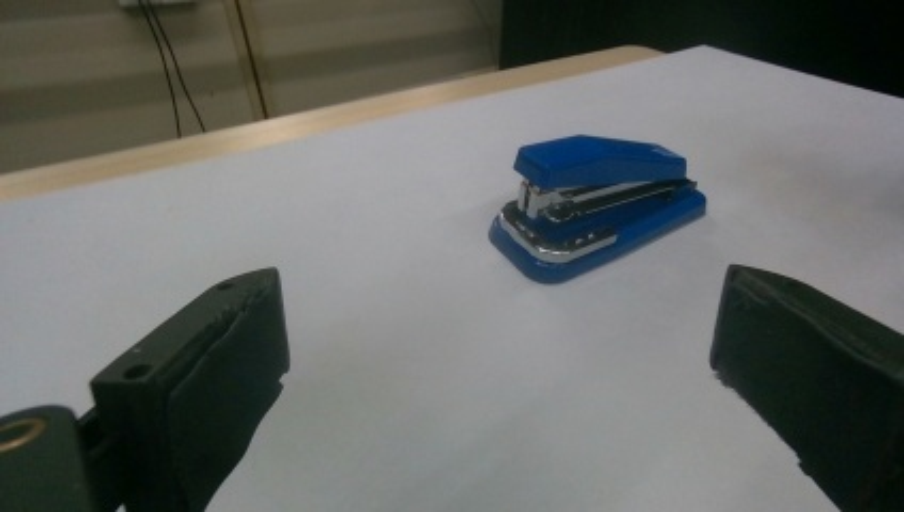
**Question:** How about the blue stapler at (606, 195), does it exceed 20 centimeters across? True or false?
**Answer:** False.

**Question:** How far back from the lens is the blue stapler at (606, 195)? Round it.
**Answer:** 25 centimeters.

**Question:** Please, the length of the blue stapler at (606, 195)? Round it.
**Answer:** 11 centimeters.

